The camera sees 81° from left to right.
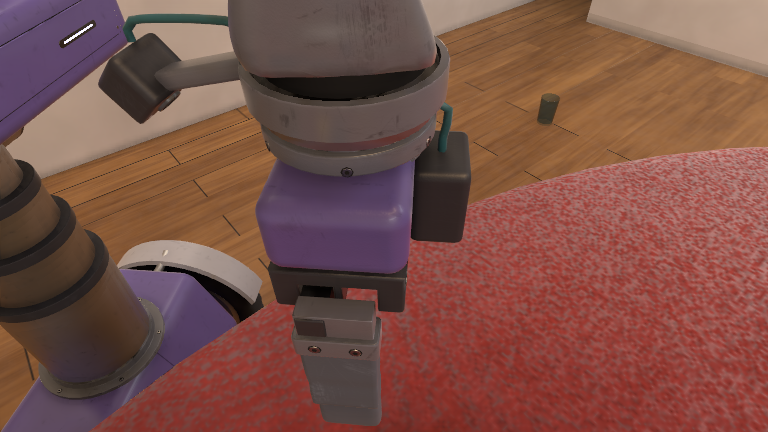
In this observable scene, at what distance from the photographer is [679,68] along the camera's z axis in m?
2.343

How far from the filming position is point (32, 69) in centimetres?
43.4

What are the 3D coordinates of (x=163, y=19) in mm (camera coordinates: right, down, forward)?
(-78, -69, 158)

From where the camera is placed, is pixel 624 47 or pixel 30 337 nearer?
pixel 30 337

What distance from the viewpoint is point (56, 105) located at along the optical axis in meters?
1.632

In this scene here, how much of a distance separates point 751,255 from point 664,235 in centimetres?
7.3

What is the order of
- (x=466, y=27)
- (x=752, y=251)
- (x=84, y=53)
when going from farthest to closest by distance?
(x=466, y=27), (x=84, y=53), (x=752, y=251)

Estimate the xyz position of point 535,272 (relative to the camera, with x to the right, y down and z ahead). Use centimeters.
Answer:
(13.6, 5.1, 40.2)

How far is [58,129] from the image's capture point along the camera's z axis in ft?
5.500

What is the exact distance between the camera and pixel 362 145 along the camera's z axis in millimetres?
138

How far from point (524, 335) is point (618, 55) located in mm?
2611

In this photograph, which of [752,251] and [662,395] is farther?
[752,251]

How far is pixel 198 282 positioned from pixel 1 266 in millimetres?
392

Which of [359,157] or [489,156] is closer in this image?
[359,157]

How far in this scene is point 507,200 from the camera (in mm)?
474

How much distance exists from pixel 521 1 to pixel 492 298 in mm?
3193

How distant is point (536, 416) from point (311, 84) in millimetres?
282

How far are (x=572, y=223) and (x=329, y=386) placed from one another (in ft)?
1.122

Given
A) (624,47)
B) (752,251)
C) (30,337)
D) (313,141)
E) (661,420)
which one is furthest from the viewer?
(624,47)

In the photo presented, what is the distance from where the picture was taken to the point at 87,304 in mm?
634

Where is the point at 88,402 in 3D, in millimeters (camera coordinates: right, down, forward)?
(-465, 293, 705)

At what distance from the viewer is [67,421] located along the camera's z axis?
0.683 m

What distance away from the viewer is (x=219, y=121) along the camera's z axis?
79.44 inches
